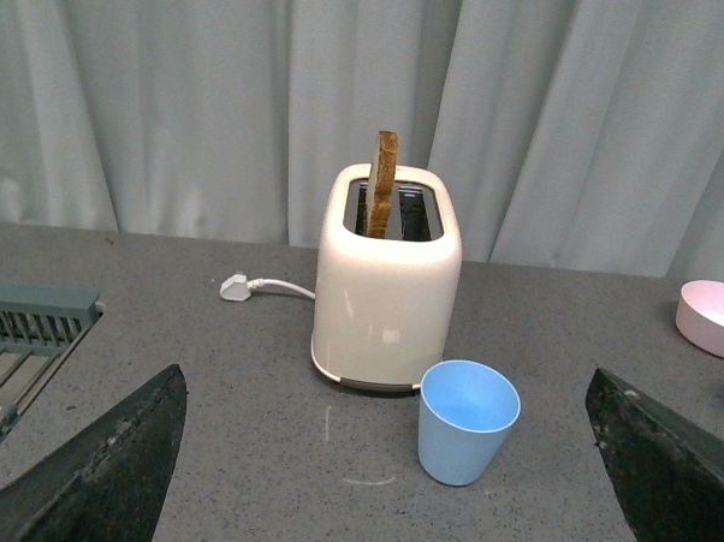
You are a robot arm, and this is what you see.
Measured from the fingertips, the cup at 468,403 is 13.8 in away.
